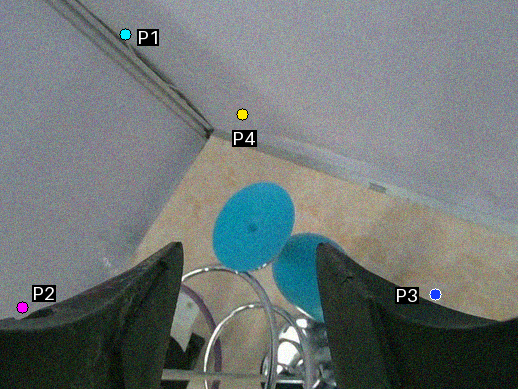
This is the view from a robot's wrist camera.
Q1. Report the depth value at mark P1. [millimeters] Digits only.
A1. 595

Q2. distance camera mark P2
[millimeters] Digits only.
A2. 665

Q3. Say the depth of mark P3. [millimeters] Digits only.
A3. 381

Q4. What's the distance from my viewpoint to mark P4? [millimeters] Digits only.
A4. 628

